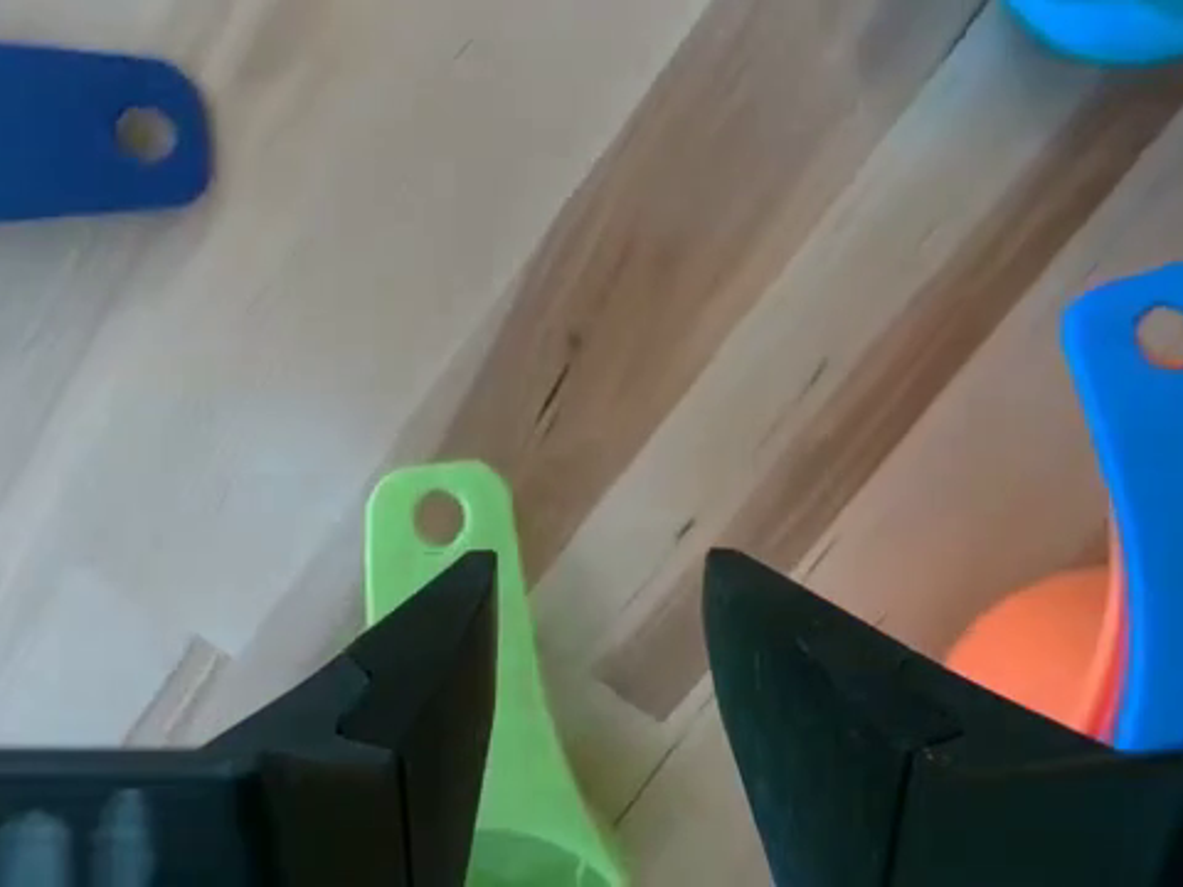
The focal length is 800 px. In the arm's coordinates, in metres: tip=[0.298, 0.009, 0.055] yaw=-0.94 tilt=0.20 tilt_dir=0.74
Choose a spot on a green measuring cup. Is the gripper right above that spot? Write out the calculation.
Green measuring cup: at (523, 801)
Where the gripper would land: (592, 492)
Gap right in the picture ≈ -0.013 m
Gap up in the picture ≈ -0.056 m
Picture right, in the arm's axes = (cos(yaw), sin(yaw)) = (cos(-0.94), sin(-0.94)) = (0.590, -0.808)
Picture up, in the arm's axes = (-sin(yaw), cos(yaw)) = (0.808, 0.590)
Move = gap right * picture right + gap up * picture up = -0.013 * (0.590, -0.808) + (-0.056) * (0.808, 0.590) = (-0.053, -0.023) m
Target = tip + move = (0.298, 0.009) + (-0.053, -0.023) = (0.245, -0.014) m
Distance to move = sqrt((-0.053)^2 + (-0.023)^2) = 0.058 m
Lined up (within 0.02 m)? 0.058 >= 0.02, so no
